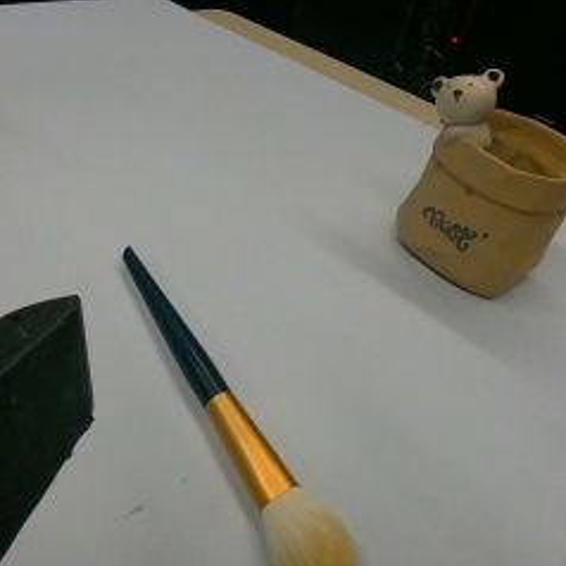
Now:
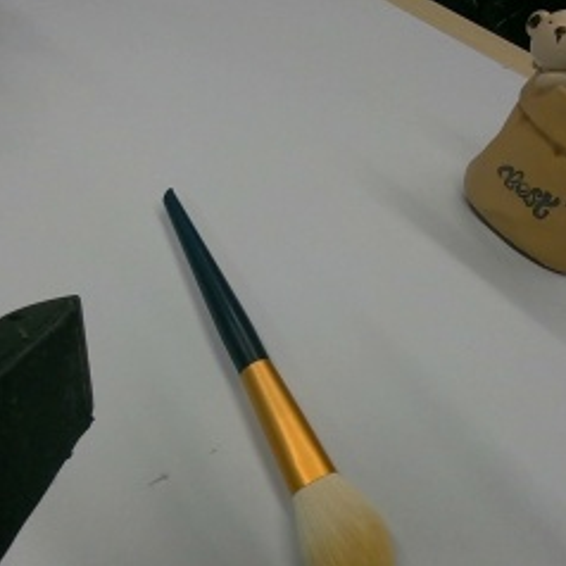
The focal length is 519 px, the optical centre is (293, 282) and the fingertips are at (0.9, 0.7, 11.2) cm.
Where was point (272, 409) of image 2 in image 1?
[237, 436]
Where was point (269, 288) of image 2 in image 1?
[226, 329]
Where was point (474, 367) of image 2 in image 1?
[419, 386]
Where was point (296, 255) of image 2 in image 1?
[248, 298]
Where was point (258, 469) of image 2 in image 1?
[226, 493]
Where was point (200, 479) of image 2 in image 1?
[173, 506]
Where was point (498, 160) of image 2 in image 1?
[421, 203]
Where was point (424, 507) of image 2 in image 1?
[382, 513]
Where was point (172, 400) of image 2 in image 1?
[141, 436]
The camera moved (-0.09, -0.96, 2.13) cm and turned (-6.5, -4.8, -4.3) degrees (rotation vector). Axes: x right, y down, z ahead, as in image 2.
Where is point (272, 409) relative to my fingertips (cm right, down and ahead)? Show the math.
Same point in image 1: (237, 436)
Lens distortion: small
With the camera's turn undone = (237, 436) rotated by (6.5, 4.8, 4.3) degrees = (273, 370)
Shift in y = 370 - 409 = -39 px
Pixels from centre = 370 - 282 = 88 px
Depth = (focal length × move down - pixels from centre × move ahead) / shift = (519 × (-0.96) - 88 × 2.13) / (-39) = (-498.24 - 187.44) / (-39) = -685.68 / (-39) = 17.6 cm
Right of the camera = (x - centre x) × depth / focal length = (272 - 293) × 17.6 / 519 = -0.7 cm
Down from the camera = (y - centre y) × depth / focal length = (409 - 282) × 17.6 / 519 = 4.3 cm
From the fingertips = (right, down, depth) - fingertips = (-0.7, 4.3, 17.6) - (0.9, 0.7, 11.2) = (-1.6, 3.6, 6.4) cm
Between the fingers? no
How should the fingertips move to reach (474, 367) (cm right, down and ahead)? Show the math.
Same point in image 1: (419, 386)
Lens distortion: small
With the camera's turn undone = (419, 386) rotated by (6.5, 4.8, 4.3) degrees = (457, 338)
Shift in y = 338 - 367 = -29 px
Pixels from centre = 338 - 282 = 56 px
Depth = (focal length × move down - pixels from centre × move ahead) / shift = (519 × (-0.96) - 56 × 2.13) / (-29) = (-498.24 - 119.28) / (-29) = -617.52 / (-29) = 21.3 cm
Right of the camera = (x - centre x) × depth / focal length = (474 - 293) × 21.3 / 519 = 7.4 cm
Down from the camera = (y - centre y) × depth / focal length = (367 - 282) × 21.3 / 519 = 3.5 cm
From the fingertips = (right, down, depth) - fingertips = (7.4, 3.5, 21.3) - (0.9, 0.7, 11.2) = (6.5, 2.8, 10.1) cm
Between the fingers? no
